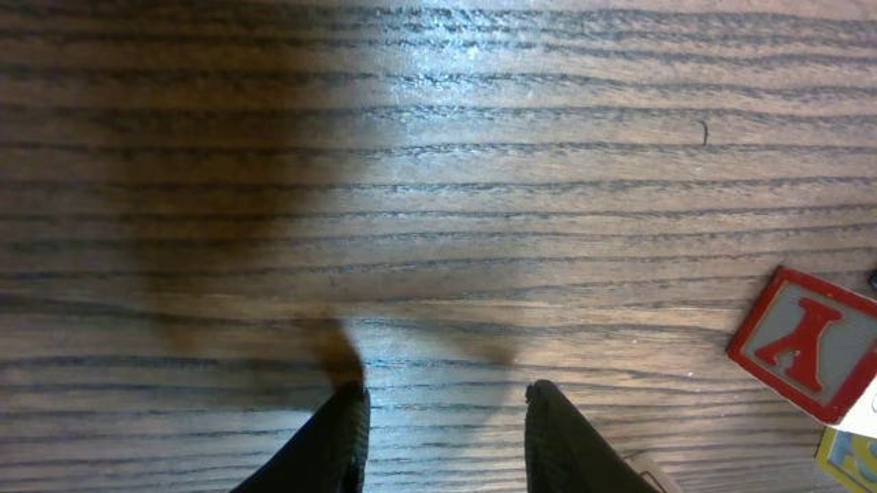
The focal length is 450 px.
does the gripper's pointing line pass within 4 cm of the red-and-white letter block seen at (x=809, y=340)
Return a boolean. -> false
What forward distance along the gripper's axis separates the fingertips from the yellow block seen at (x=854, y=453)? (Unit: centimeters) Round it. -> 3 cm
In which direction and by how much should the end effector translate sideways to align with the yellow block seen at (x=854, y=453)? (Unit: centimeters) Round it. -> right by 14 cm
